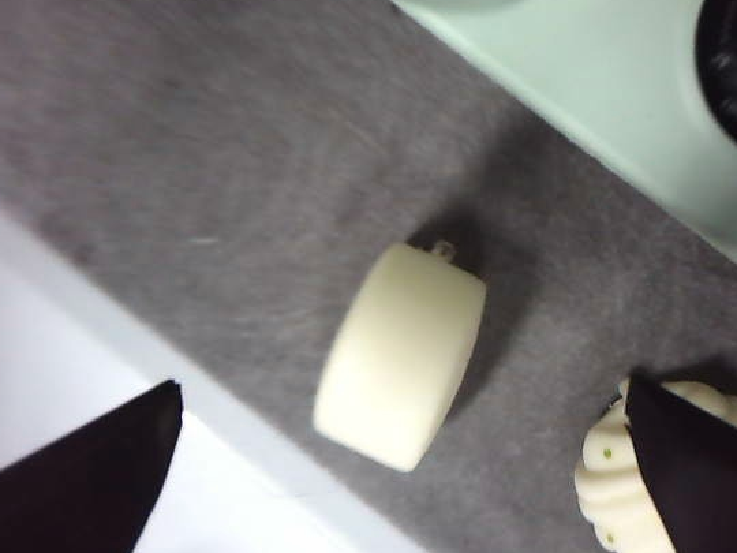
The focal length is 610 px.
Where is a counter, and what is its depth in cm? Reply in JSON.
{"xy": [204, 130], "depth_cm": 20.4}
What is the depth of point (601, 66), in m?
0.122
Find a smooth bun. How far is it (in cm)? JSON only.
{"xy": [403, 354], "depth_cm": 16.2}
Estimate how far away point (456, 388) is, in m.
0.166
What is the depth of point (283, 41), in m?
0.192
